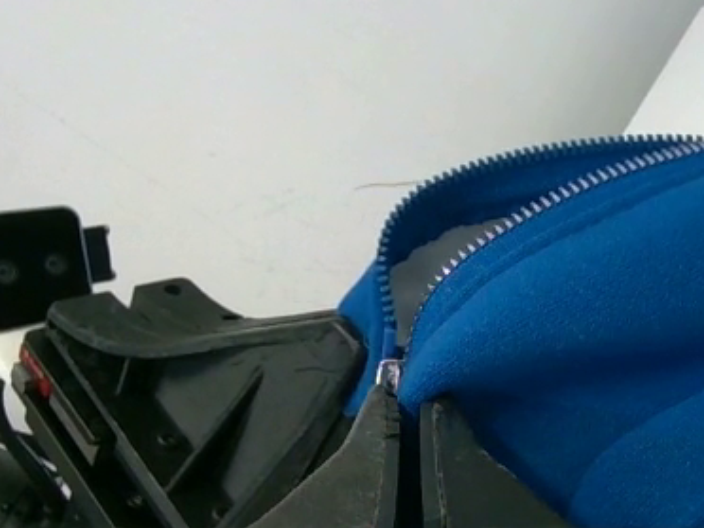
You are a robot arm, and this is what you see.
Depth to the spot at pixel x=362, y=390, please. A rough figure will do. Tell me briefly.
Depth: 193 millimeters.
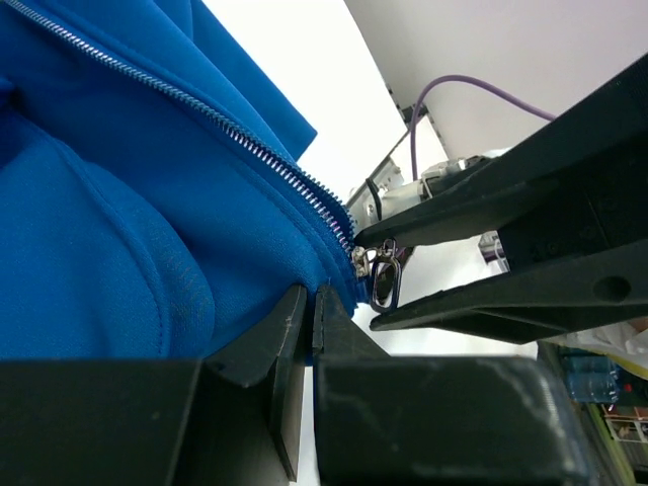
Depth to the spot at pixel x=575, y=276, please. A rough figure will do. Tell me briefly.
Depth: 136 millimeters.
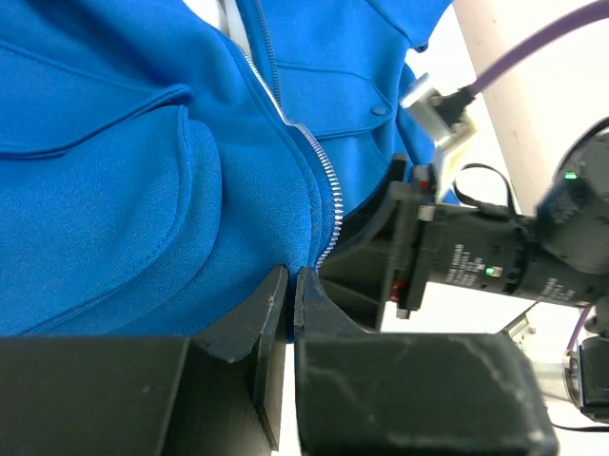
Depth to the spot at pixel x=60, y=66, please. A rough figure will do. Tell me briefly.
Depth: 222 millimeters.
